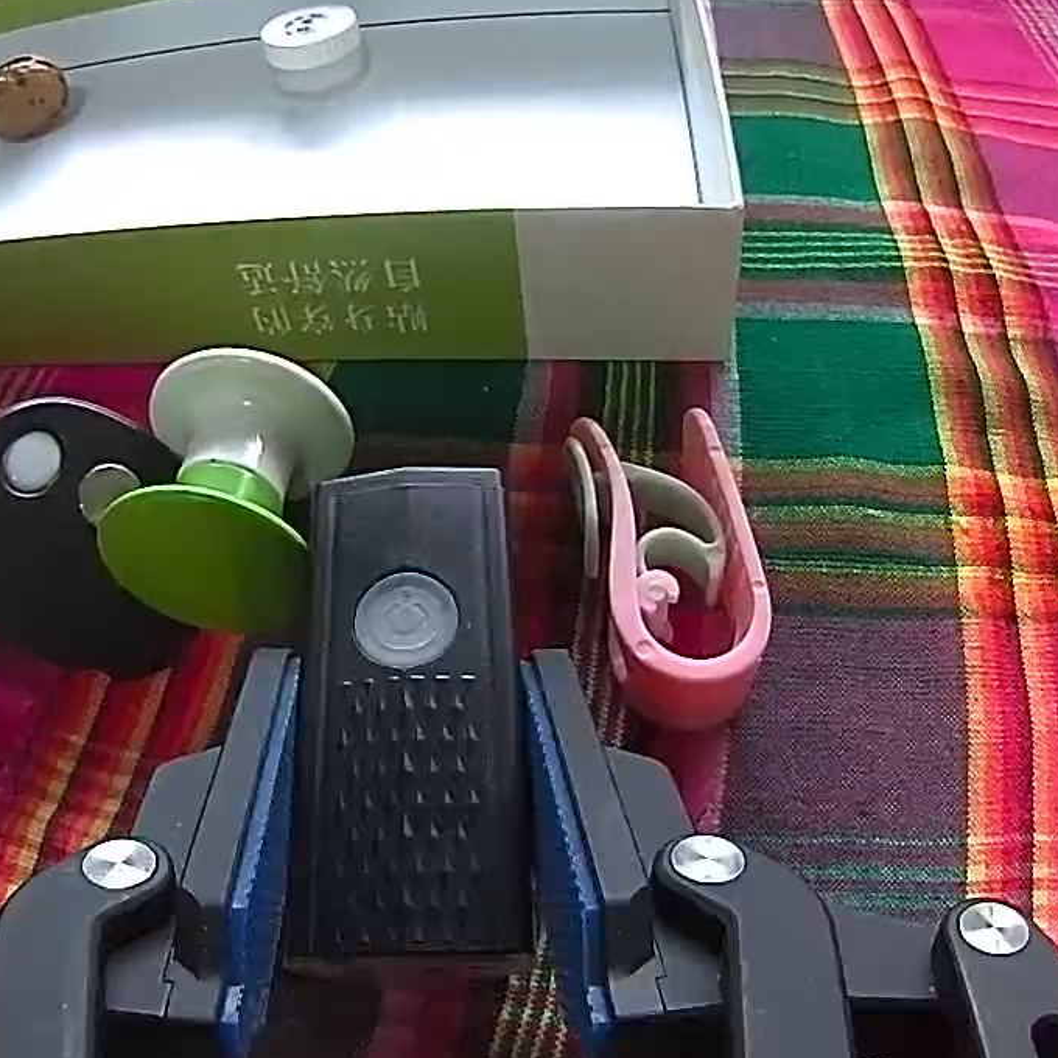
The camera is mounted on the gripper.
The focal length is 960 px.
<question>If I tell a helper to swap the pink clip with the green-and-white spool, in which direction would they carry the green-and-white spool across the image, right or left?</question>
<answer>Right.</answer>
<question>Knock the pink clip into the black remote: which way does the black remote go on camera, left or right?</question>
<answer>Left.</answer>
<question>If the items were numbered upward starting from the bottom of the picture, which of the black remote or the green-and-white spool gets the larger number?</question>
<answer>The green-and-white spool.</answer>
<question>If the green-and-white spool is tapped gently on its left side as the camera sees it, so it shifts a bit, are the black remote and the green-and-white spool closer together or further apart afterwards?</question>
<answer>Closer together.</answer>
